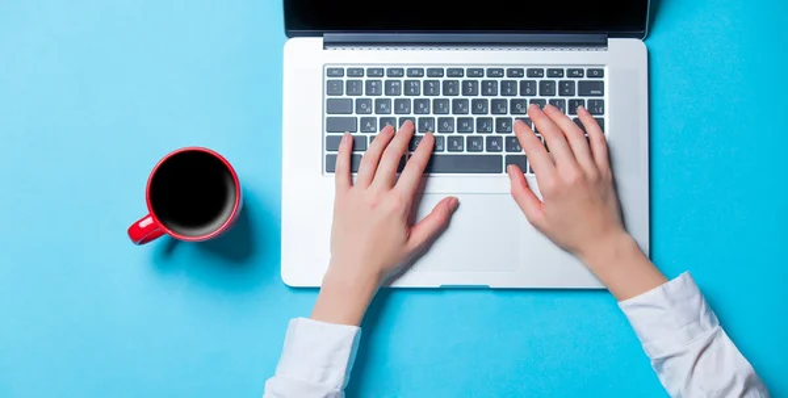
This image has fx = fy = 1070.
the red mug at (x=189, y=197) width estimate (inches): 4.6
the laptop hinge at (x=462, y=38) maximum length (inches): 10.9
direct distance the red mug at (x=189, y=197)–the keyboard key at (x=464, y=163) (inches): 10.4
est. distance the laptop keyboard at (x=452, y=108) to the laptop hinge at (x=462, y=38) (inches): 2.8
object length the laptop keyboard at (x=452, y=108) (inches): 10.6
